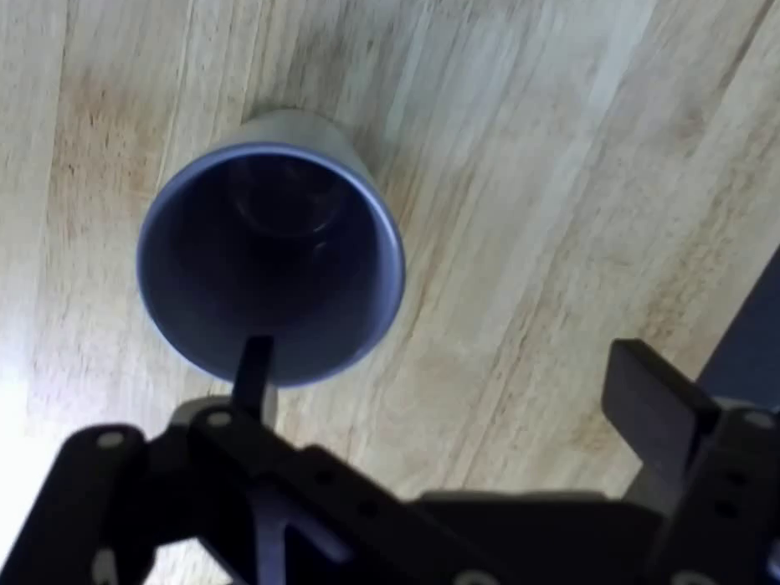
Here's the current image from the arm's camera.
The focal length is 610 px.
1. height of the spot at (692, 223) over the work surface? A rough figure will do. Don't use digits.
zero centimetres
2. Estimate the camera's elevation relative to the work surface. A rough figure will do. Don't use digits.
thirty-one centimetres
